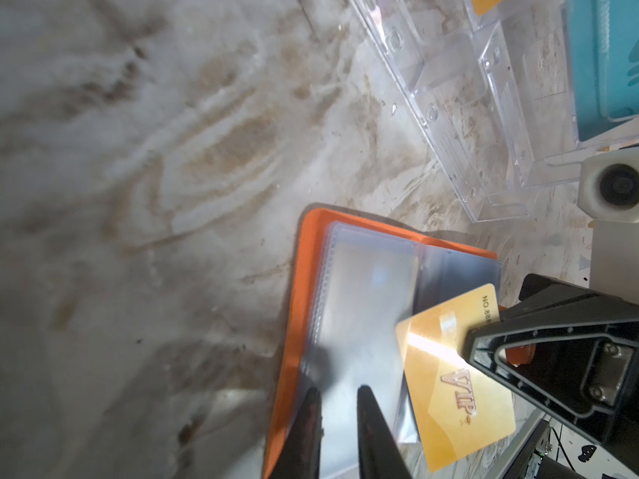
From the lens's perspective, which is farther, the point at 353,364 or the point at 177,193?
the point at 353,364

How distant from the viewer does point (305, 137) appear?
0.093 meters

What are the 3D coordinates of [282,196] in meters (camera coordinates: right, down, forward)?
(-0.012, -0.013, 0.090)

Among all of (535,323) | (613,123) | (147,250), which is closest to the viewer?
(147,250)

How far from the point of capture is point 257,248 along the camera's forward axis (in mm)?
86

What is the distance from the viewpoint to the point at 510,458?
292 mm

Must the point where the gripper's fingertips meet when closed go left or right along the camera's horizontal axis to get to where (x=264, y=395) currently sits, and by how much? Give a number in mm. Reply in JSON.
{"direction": "left", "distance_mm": 24}

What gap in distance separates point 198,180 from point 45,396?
0.179ft

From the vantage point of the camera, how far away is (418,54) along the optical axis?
126 millimetres

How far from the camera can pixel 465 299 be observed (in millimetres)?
124

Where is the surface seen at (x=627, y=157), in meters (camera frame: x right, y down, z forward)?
(0.144, -0.036, 0.117)

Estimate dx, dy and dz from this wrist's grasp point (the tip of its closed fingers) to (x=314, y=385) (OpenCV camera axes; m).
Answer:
(-0.008, -0.005, 0.005)

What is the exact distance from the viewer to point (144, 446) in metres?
0.071

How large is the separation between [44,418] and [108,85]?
2.67 inches

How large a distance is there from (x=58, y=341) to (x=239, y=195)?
0.050 metres

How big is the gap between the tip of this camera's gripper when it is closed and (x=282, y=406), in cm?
1.9

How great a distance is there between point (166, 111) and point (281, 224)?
0.132 feet

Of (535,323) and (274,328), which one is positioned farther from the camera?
(535,323)

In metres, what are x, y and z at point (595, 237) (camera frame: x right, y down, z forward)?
(0.163, -0.001, 0.148)

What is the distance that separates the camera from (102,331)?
0.212ft

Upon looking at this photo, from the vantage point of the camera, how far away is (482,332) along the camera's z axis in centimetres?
12.2

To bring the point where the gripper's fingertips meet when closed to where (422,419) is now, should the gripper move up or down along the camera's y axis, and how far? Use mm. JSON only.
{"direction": "down", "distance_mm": 28}

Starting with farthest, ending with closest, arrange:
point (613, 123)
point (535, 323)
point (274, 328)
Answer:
point (613, 123)
point (535, 323)
point (274, 328)

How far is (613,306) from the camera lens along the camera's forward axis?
120mm

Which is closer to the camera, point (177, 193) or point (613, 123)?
point (177, 193)

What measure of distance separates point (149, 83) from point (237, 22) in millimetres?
29

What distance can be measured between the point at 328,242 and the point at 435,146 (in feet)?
0.289
